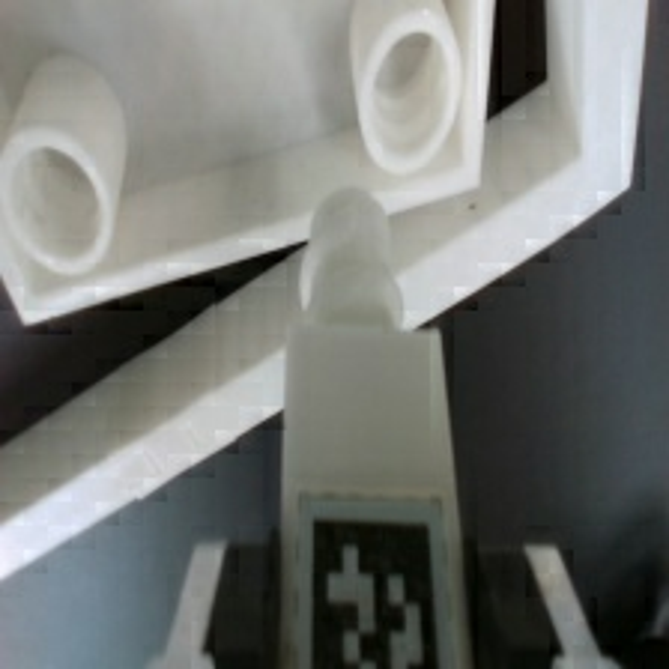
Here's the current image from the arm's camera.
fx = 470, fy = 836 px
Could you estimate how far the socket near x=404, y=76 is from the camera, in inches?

7 in

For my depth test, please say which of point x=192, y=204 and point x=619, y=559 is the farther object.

point x=619, y=559

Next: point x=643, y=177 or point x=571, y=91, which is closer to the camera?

point x=571, y=91

